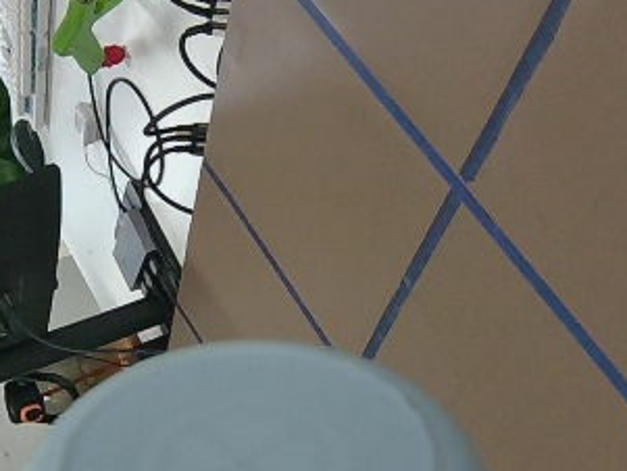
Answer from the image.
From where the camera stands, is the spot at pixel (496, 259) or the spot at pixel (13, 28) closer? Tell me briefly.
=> The spot at pixel (496, 259).
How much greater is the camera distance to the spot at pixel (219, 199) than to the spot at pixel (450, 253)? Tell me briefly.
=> Estimated 252 millimeters.
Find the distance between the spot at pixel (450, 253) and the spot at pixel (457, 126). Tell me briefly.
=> That's roughly 82 millimeters.
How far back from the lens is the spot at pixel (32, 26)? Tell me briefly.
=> The depth is 1311 millimeters.
